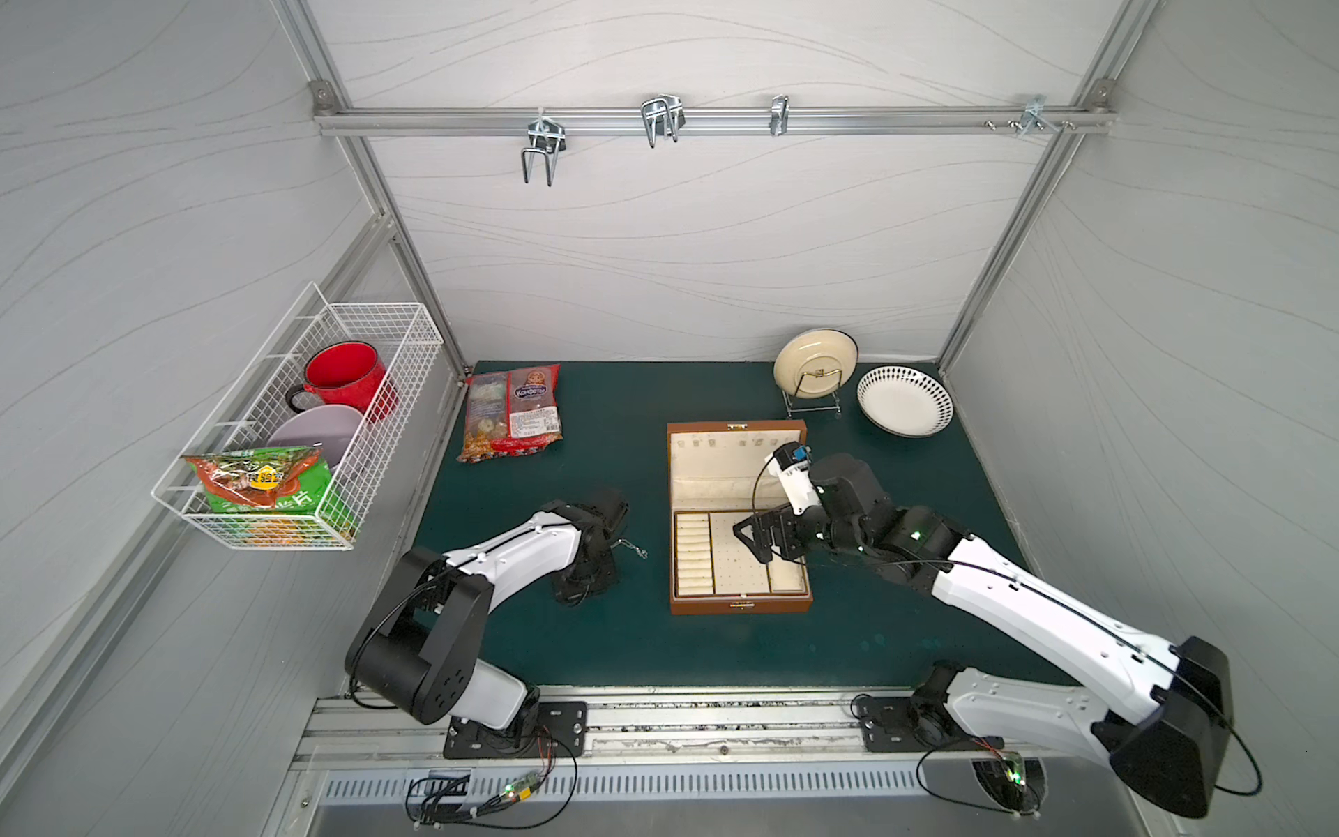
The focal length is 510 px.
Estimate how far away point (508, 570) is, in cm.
51.4
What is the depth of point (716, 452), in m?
0.868
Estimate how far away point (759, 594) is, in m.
0.826
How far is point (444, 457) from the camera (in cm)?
106.8
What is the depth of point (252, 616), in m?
0.655
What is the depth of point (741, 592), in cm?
82.5
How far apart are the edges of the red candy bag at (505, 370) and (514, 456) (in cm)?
21.2
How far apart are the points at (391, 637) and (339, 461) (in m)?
0.234
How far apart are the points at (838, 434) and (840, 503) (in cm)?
58.0
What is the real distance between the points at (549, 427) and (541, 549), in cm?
52.4
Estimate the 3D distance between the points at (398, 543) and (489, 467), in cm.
21.9
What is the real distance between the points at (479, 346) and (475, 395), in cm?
16.5
